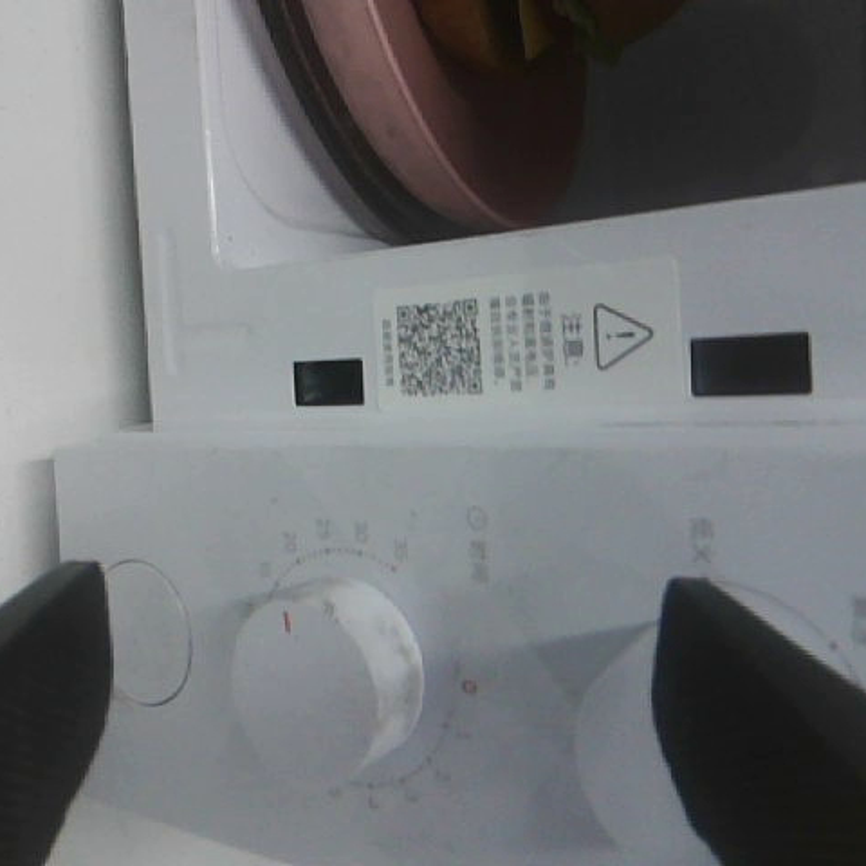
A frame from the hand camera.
Prompt: Turned a quarter turn counterclockwise, would the white dial at x=331, y=686 sit above the round button at x=148, y=634 in the picture?
Response: yes

Prompt: Slicing the image top to bottom at a point between the round button at x=148, y=634 and the white dial at x=331, y=686, would the white dial at x=331, y=686 be in the left or right half?
Response: right

